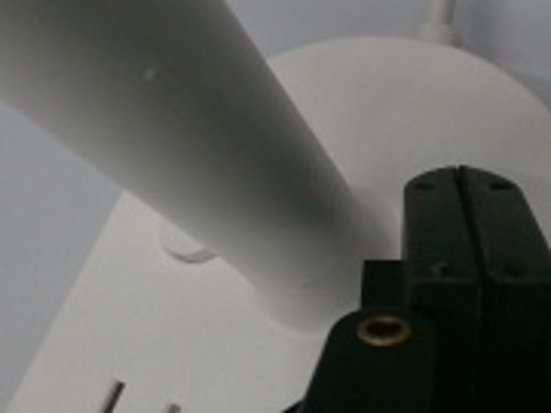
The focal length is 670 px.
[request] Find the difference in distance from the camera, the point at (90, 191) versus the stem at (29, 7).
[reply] 5.7 inches
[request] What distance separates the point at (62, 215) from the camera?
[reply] 7.8 inches
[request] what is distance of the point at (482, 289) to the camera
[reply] 2.8 inches
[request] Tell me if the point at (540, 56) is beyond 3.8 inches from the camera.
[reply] yes
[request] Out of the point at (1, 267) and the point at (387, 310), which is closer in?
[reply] the point at (387, 310)
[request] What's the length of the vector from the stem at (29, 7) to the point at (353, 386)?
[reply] 1.6 inches
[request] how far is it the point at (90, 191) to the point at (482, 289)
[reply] 5.8 inches
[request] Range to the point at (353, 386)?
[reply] 2.4 inches
